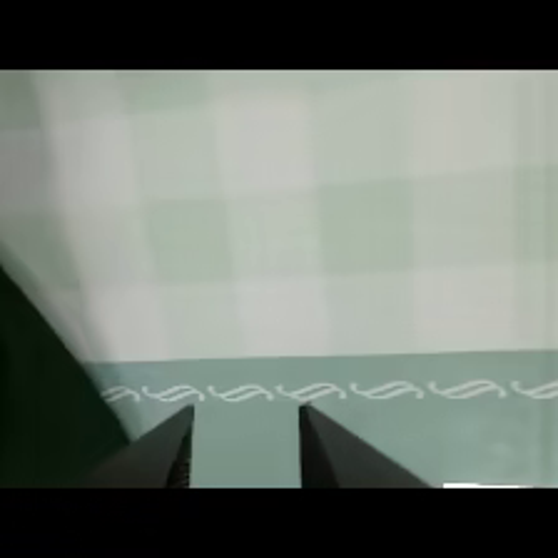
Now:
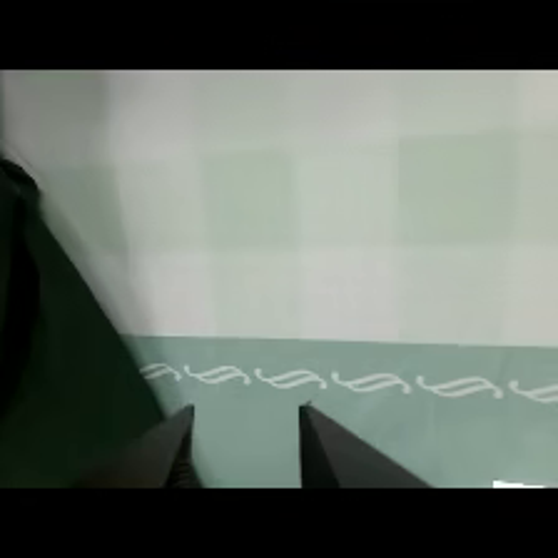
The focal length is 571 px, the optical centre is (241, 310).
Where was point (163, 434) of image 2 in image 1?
on the gripper
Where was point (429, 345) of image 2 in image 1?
[359, 355]
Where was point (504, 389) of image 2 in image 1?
[424, 390]
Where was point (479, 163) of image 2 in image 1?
[389, 198]
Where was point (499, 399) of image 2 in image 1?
[421, 399]
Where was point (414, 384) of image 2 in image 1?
[349, 391]
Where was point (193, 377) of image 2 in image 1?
[151, 397]
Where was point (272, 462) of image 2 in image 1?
[228, 469]
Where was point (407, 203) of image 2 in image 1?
[331, 234]
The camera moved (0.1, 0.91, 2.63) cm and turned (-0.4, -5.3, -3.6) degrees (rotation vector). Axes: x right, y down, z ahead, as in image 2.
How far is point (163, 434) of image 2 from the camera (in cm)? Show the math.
Same point in image 1: it moves with the camera, so can't triangulate
Depth: about 16.6 cm
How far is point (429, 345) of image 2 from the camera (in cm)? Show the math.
Same point in image 1: (359, 355)
Lens distortion: small
Corrected for the turn = (359, 355) rotated by (0.4, 5.3, 3.6) degrees = (412, 361)
Disparity in x = 412 - 429 = -17 px
Pixels from centre = 412 - 241 = 171 px
Depth = (focal length * move right - pixels from centre * move ahead) / disparity = (571 * 0.1 - 171 * 2.63) / (-17) = (57.1 - 449.73) / (-17) = -392.63 / (-17) = 23.1 cm
